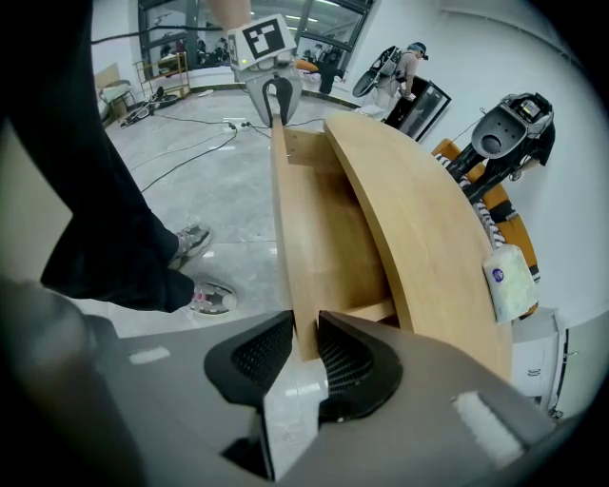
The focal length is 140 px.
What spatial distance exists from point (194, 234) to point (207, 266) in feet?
0.434

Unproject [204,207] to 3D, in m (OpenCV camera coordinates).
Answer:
(-0.472, -0.154, 0.569)

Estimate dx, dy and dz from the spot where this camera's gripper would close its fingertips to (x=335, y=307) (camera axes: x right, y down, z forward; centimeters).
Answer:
(4.2, 2.8, 5.7)

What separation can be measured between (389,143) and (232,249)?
1.987 feet

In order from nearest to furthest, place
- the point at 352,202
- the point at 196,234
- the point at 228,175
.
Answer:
the point at 352,202
the point at 196,234
the point at 228,175

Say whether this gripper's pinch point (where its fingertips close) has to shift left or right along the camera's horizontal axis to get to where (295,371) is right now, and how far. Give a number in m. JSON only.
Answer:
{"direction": "left", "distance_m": 0.033}

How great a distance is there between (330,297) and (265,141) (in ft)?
3.619

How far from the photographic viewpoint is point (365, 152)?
198 millimetres

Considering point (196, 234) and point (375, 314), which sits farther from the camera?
point (196, 234)

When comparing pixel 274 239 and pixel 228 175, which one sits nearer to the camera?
pixel 274 239

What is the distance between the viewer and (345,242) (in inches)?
8.27

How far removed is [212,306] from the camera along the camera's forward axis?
38.3 cm

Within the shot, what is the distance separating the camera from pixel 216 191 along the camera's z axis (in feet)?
2.034

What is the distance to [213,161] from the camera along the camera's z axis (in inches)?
27.50

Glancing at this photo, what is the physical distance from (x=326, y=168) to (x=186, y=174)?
816mm

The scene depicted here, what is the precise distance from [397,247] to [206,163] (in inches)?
39.21

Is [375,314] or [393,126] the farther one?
[393,126]

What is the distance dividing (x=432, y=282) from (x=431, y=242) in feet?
0.178

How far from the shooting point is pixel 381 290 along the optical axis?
187 millimetres

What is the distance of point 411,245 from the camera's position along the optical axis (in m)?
0.132

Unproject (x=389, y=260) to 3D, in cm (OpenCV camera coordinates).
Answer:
(7.7, 1.8, 12.2)

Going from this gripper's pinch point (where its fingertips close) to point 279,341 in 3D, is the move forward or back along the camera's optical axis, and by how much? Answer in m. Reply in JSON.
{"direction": "back", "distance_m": 0.019}

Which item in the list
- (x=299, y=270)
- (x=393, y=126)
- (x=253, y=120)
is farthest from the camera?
(x=393, y=126)

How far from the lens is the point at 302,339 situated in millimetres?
98

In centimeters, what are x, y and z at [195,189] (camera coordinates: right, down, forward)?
(-56.1, -26.0, 59.5)

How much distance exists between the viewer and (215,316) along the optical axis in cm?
39.7

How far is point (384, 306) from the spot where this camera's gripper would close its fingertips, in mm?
94
